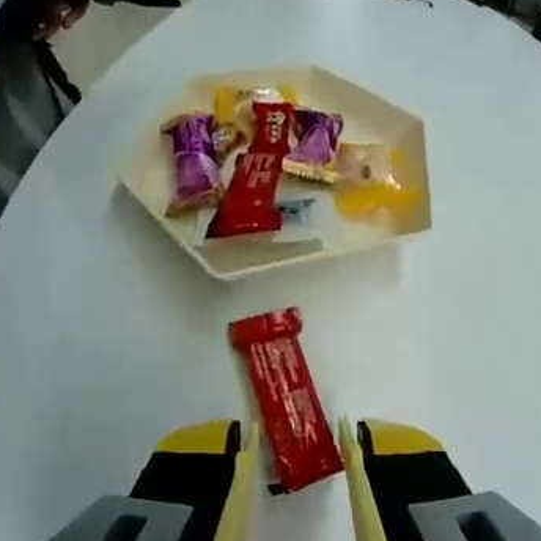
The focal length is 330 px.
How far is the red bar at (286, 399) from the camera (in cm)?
14.6
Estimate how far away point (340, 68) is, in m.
0.330
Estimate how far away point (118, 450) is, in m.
0.130
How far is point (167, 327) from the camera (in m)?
0.165
